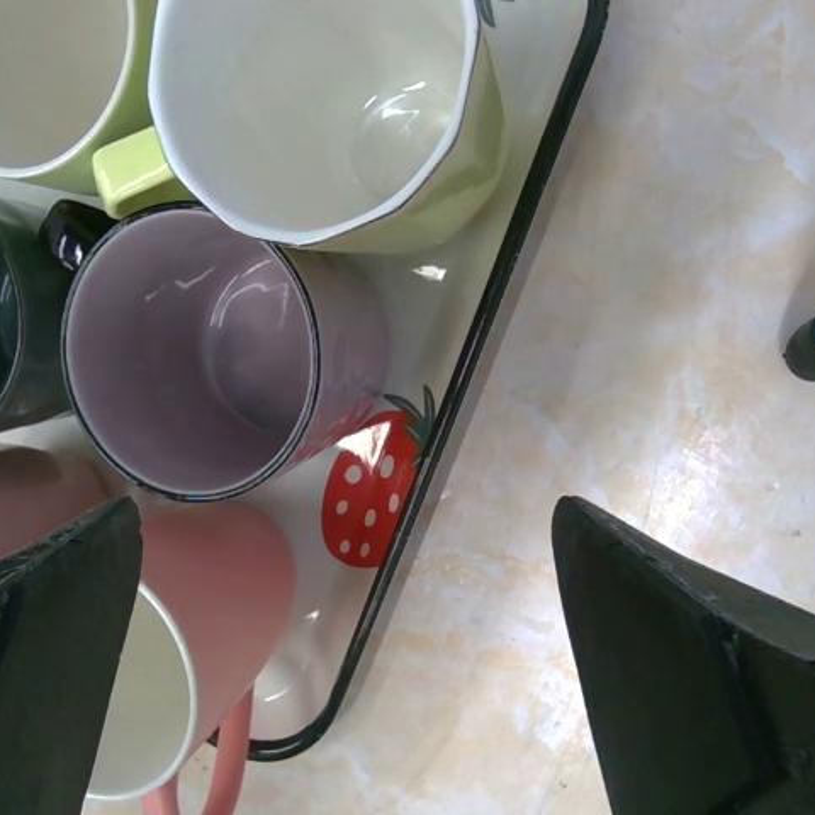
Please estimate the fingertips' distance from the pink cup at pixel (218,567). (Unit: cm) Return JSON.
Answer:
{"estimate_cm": 11.7}
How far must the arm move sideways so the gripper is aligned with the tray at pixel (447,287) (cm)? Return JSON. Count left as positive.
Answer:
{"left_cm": -3.5}
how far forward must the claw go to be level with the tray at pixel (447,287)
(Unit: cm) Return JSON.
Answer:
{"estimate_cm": 13.4}
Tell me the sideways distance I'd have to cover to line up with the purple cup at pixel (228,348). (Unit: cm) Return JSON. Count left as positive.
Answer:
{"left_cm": 5.1}
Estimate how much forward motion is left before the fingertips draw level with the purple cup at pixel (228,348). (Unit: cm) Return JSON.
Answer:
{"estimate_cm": 13.2}
